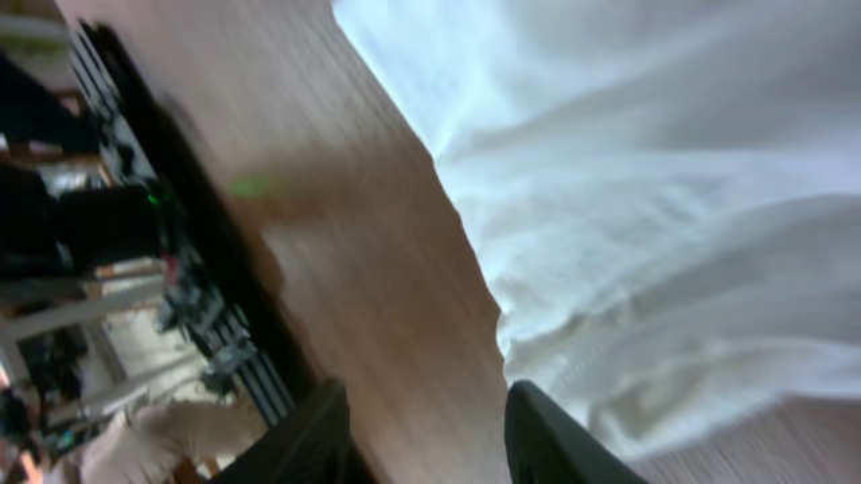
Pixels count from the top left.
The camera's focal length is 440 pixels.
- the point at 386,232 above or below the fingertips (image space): Above.
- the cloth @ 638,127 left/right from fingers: Right: 8 cm.
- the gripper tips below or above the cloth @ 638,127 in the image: Below.
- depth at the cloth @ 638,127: 16 cm.
